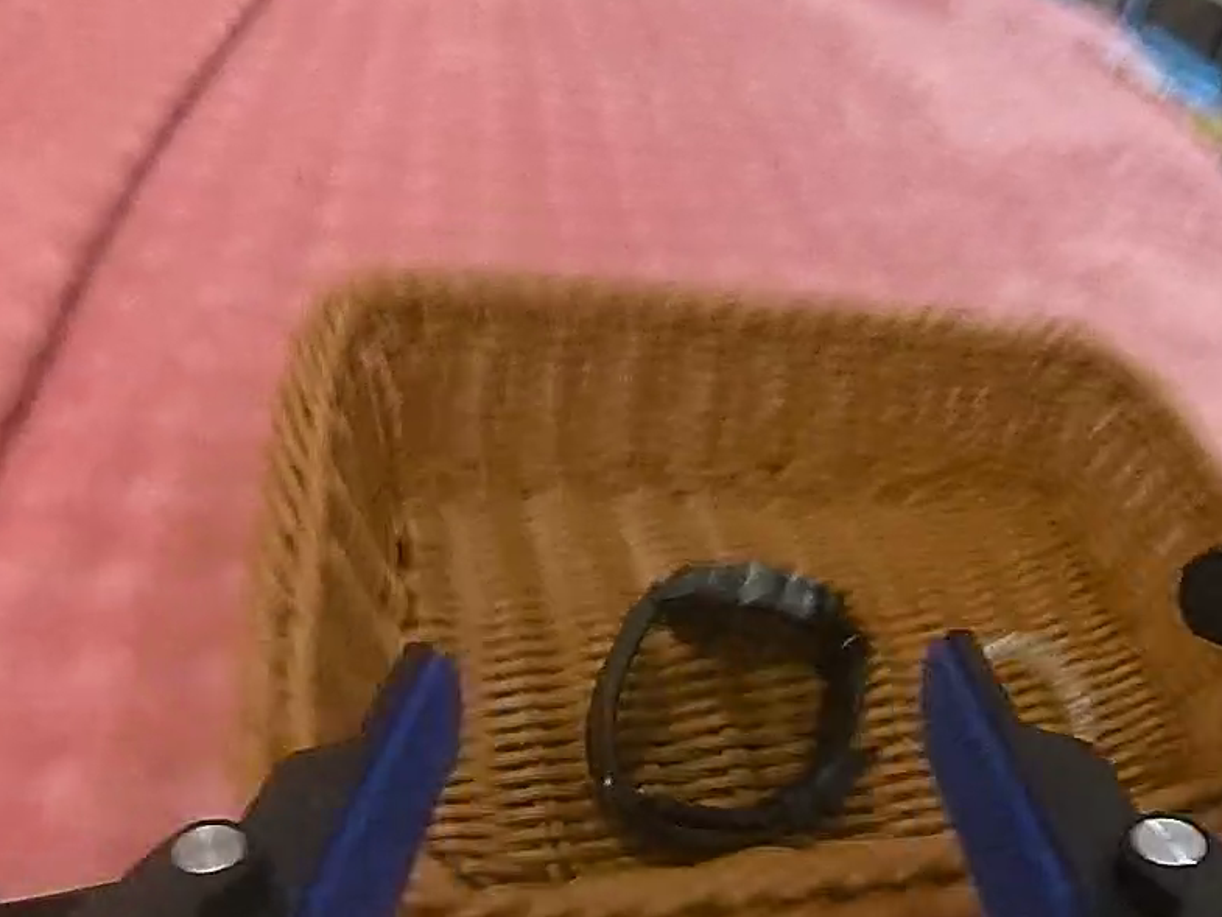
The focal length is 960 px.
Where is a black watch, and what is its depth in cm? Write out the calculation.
Pixel: (730, 732)
Edges: (590, 711), (863, 711)
Size in the image = 863 - 590 = 273 px
Physical size ≈ 6.3 cm
Distance from the camera = focal length × physical size / size in the image = 960 × 6.3 / 273 = 22.2 cm
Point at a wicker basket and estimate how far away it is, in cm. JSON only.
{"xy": [540, 386], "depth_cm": 28.0}
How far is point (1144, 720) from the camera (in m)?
0.27
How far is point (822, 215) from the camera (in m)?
0.48
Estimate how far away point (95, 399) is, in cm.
26.8
